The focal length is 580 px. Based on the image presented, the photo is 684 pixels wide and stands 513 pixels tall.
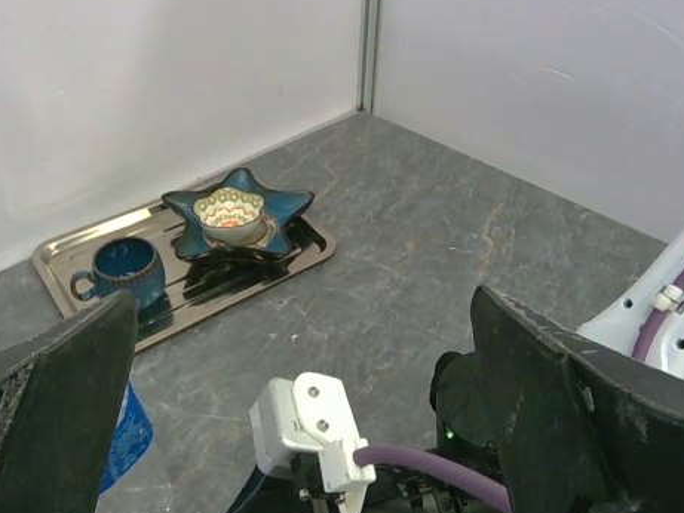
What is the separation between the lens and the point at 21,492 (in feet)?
0.294

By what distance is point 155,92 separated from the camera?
822mm

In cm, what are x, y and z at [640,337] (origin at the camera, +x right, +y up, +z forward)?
(16.3, -4.4, 32.9)

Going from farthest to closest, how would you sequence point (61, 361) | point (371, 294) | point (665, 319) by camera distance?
1. point (371, 294)
2. point (665, 319)
3. point (61, 361)

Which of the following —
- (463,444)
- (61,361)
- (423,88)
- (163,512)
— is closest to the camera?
(61,361)

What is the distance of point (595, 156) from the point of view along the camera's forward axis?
896 millimetres

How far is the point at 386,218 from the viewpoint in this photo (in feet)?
2.815

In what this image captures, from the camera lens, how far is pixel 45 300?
0.702 meters

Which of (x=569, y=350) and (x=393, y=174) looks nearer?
(x=569, y=350)

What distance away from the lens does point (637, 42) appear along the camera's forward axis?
0.785 m

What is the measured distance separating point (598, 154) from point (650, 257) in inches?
6.97

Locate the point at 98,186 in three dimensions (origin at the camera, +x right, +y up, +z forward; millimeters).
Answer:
(-355, 103, 824)

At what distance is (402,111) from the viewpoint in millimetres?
1122

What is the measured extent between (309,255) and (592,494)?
2.288ft

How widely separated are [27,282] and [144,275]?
18.9cm

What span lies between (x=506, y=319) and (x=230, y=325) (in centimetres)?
58.5

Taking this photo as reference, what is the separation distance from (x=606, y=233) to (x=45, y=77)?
31.06 inches

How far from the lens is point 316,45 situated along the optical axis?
3.328 ft

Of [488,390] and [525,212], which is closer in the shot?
[488,390]

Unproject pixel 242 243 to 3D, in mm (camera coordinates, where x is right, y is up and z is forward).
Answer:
(-131, 17, 759)

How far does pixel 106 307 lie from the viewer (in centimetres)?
12.8

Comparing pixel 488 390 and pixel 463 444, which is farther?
pixel 463 444

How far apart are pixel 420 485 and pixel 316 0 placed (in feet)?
2.810
